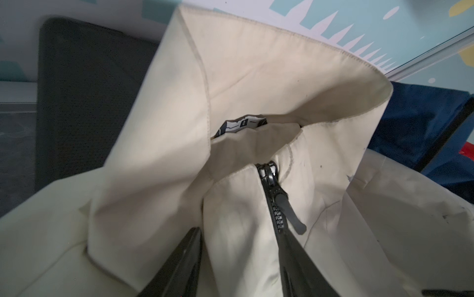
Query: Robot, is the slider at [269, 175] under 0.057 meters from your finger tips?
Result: Yep
